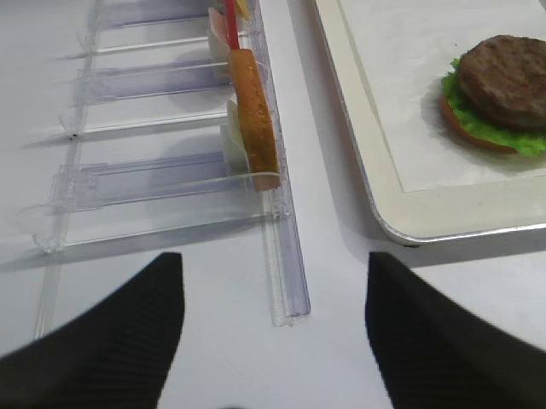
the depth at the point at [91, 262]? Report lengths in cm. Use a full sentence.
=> Measured from the camera, the point at [91, 262] is 31.8 cm away.
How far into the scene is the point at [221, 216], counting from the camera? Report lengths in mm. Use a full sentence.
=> The point at [221, 216] sits 337 mm from the camera.
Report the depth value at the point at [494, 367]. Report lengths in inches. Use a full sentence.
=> The z-distance from the camera to the point at [494, 367] is 2.5 in.
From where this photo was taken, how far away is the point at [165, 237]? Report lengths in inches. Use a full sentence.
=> From the viewpoint of this photo, the point at [165, 237] is 13.0 in away.
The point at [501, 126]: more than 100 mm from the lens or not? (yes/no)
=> yes
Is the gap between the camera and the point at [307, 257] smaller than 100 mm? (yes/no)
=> no
